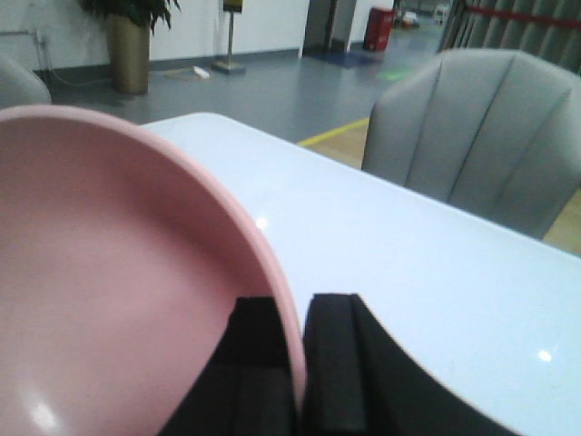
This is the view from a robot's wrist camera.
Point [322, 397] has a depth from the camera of 7.7 cm.
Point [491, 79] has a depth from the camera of 106.0 cm.
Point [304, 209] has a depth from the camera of 61.4 cm.
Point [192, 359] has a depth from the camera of 15.0 cm.
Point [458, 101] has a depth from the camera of 107.7 cm.
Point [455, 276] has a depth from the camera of 52.4 cm.
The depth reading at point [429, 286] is 50.2 cm.
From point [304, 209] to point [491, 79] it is 70.6 cm.
